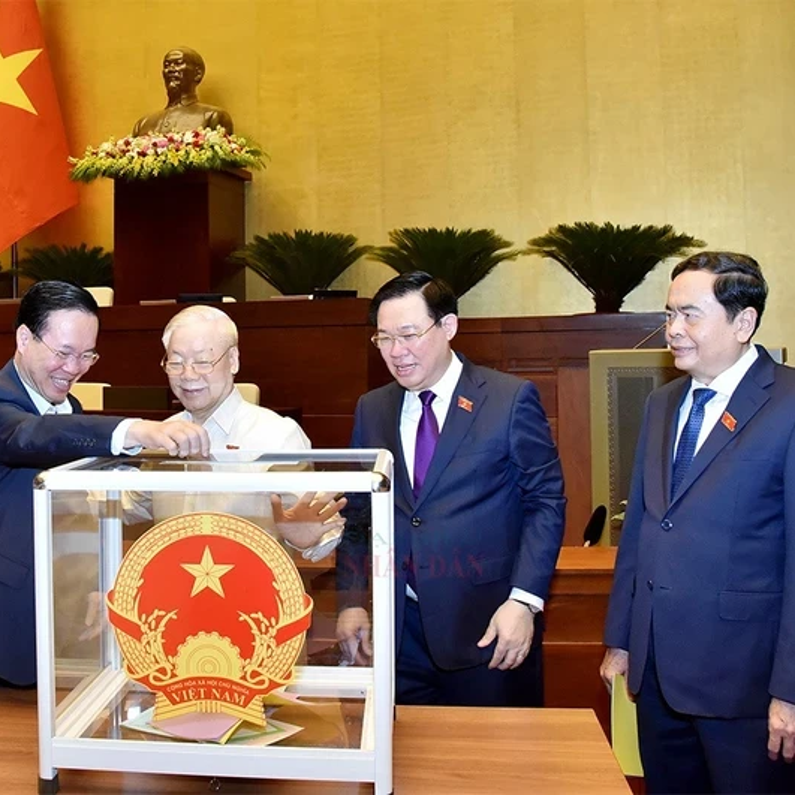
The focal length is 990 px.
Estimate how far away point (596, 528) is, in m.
3.018
